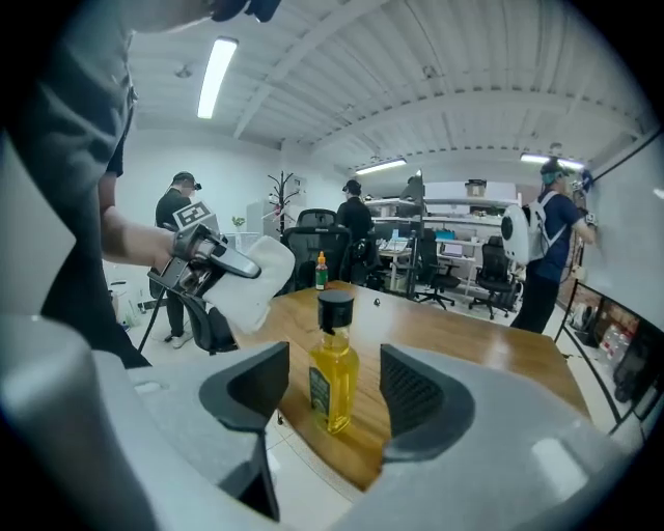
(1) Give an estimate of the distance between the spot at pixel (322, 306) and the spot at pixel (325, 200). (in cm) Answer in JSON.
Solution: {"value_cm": 371.7}
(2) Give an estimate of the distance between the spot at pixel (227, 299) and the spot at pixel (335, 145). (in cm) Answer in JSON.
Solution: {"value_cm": 377.8}
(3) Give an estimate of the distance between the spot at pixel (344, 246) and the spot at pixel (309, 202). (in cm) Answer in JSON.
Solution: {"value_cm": 239.7}
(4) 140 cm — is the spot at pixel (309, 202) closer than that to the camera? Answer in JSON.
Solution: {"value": false}
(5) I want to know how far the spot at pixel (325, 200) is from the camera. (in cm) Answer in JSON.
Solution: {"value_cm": 350.9}
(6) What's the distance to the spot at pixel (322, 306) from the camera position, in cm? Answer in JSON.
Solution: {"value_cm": 13.9}
